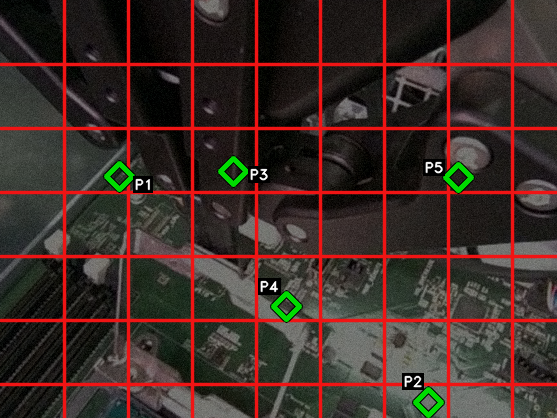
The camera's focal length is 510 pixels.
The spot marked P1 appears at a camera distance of 9.2 inches.
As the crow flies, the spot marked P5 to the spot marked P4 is 5.2 inches.
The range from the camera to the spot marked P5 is 3.0 inches.
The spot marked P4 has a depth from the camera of 7.8 inches.
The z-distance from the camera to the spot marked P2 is 7.0 inches.
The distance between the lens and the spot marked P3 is 3.9 inches.
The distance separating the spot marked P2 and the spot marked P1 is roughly 6.3 inches.
